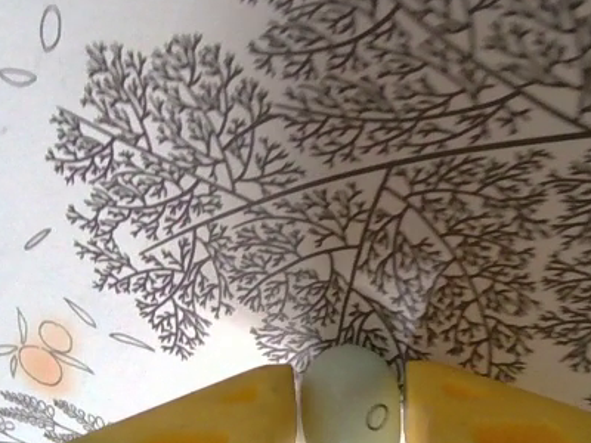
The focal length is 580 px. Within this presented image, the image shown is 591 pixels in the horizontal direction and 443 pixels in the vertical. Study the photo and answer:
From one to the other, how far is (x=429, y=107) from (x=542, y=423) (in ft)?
0.138

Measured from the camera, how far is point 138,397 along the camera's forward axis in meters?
0.125

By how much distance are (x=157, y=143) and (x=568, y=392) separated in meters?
0.075

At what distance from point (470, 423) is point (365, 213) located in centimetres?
3.2

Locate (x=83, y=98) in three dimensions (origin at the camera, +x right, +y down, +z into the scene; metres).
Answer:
(-0.035, -0.020, 0.096)

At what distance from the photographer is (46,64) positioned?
0.316 ft

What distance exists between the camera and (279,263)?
9.6cm

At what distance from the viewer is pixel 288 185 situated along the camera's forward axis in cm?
8.9

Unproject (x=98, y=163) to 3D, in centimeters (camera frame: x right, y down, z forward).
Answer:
(-3.4, -1.0, 10.1)

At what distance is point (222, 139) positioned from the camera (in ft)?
0.294

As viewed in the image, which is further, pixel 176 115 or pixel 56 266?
pixel 56 266

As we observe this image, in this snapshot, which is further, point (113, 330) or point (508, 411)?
point (113, 330)

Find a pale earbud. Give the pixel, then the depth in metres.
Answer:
[349, 424], 0.092 metres

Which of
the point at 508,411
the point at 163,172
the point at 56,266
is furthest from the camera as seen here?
the point at 56,266

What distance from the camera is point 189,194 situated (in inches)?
3.81

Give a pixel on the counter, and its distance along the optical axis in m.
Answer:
[486,81], 0.071 m

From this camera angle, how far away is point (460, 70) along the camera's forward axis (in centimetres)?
7.1

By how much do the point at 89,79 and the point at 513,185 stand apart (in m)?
0.068

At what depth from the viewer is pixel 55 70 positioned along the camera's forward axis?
0.096 meters
